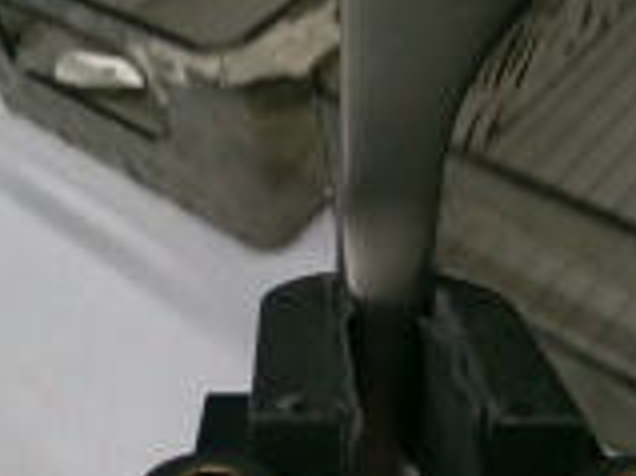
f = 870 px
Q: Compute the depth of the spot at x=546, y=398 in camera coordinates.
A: Approximately 71 mm.
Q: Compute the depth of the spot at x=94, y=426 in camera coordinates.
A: Approximately 237 mm.
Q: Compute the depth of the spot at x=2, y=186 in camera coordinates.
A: Approximately 312 mm.
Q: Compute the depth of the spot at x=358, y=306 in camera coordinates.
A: Approximately 87 mm.
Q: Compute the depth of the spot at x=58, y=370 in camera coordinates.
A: Approximately 252 mm.
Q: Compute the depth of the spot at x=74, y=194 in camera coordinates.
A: Approximately 302 mm.
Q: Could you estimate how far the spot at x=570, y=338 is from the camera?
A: The camera is 194 mm from the spot at x=570, y=338.
